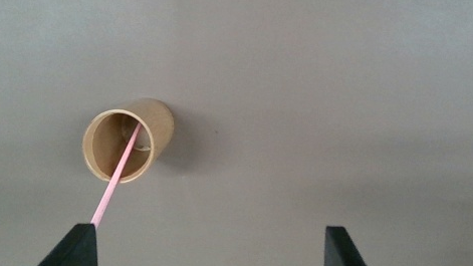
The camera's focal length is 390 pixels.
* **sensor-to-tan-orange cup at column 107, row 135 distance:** 475 mm
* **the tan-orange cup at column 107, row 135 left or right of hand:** left
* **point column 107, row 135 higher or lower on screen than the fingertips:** higher
